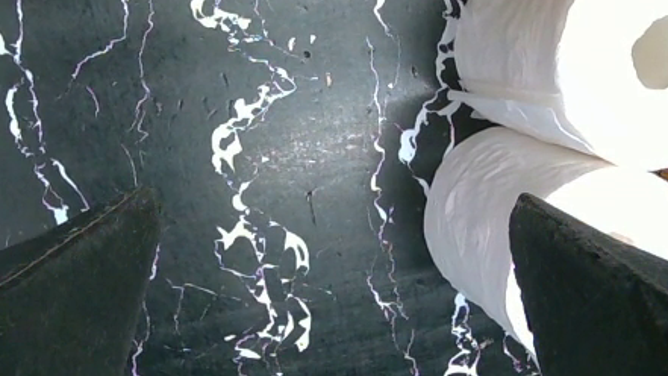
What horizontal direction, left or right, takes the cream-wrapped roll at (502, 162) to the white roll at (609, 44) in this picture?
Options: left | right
right
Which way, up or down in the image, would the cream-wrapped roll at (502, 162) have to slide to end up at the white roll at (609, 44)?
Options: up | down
up
